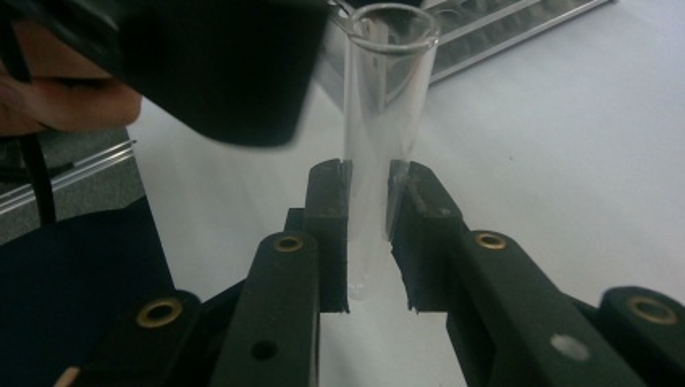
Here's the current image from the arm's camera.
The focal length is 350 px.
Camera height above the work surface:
18.1 centimeters
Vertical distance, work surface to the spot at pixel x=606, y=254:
0.0 centimeters
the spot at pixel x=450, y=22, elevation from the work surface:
4.5 centimeters
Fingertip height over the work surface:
8.3 centimeters
